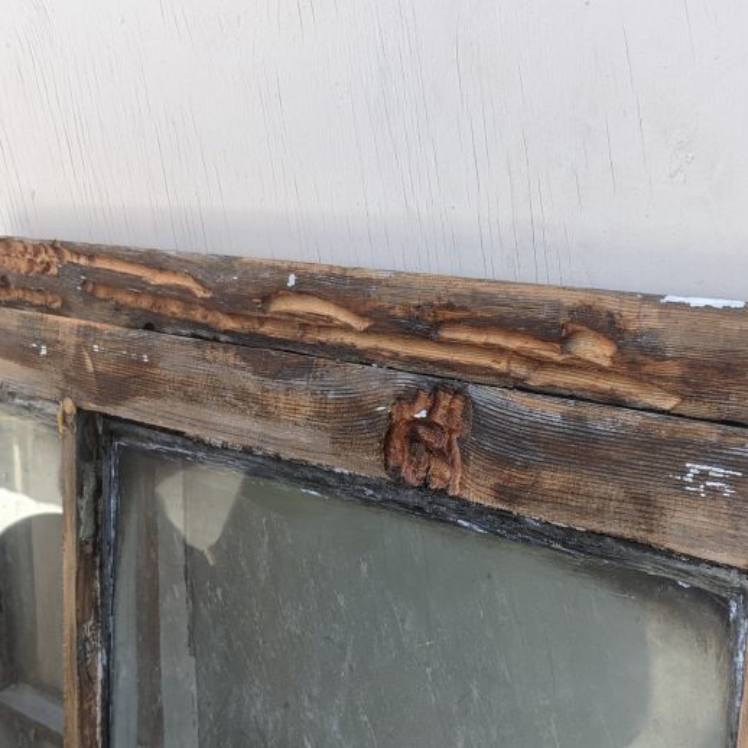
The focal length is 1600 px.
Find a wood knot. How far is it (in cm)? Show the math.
Pixel: (426, 439)
Edge pixels: (418, 485), (438, 387)
Apparent span = √((438 − 418)² + (485 − 387)²) = 100 px
Actual span ≈ 4.2 cm
Depth = focal length × actual span / apparent span = 1600 × 4.2 / 100 = 67.2 cm
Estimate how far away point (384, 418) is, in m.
0.682
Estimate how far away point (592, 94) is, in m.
0.659
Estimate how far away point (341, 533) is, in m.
0.749
